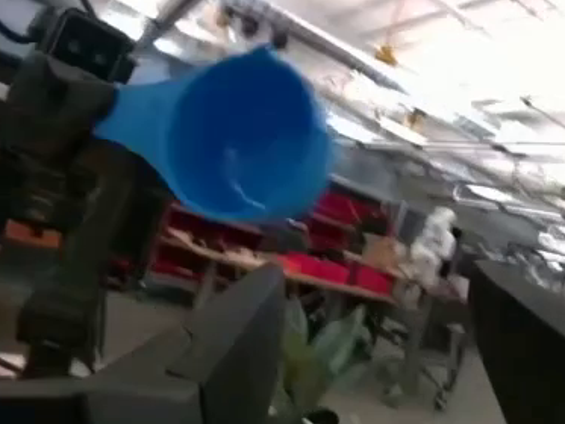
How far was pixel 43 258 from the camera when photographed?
10.821 feet

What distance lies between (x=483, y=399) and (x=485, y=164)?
251.1 centimetres

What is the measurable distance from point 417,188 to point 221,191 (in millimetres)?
5699

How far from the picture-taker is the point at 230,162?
9.30 inches

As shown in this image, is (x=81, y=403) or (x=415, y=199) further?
(x=415, y=199)

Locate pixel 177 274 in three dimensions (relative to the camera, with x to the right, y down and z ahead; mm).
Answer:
(-857, 521, 4198)

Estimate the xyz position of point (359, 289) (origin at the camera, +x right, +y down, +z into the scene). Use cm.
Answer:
(59.4, 58.9, 369.4)

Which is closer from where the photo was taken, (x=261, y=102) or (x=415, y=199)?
(x=261, y=102)

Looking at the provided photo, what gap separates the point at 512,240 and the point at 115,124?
5.685m

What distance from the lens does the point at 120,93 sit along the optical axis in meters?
0.271

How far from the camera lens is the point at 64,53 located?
347mm

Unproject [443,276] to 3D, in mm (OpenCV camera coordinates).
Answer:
(1279, 510, 3795)

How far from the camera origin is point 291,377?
23.41 inches

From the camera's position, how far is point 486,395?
14.761ft

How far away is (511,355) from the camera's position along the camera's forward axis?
83 millimetres

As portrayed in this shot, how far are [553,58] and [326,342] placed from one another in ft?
13.412

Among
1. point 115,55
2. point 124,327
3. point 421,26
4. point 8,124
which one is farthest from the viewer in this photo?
point 421,26

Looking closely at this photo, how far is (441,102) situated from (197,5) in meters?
2.777

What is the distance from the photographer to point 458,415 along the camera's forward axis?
376.2 cm

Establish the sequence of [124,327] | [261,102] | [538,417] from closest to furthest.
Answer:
[538,417], [261,102], [124,327]

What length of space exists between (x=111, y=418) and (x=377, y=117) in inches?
221.72

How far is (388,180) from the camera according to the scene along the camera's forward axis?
18.766ft

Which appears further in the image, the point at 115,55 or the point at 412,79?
the point at 412,79
